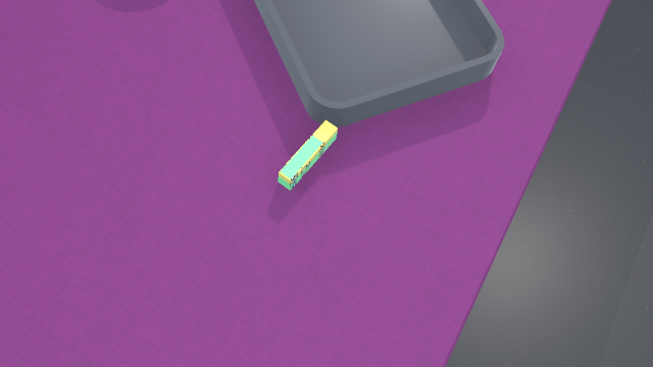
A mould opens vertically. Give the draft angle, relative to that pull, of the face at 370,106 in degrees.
0
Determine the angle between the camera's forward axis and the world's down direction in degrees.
26
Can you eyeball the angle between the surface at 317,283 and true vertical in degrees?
90
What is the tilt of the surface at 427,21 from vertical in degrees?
90
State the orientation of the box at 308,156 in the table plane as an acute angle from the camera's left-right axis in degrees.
53
